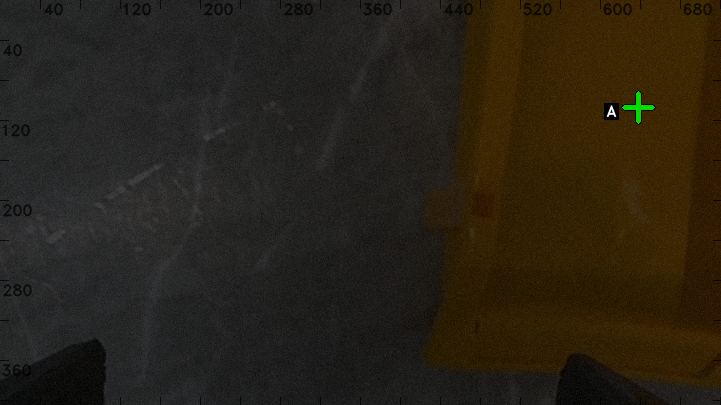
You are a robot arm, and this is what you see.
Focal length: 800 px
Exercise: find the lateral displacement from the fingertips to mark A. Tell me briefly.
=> About 11.4 centimeters right, I think.
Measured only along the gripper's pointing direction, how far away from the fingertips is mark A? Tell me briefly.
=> Around 17.2 centimeters to go.
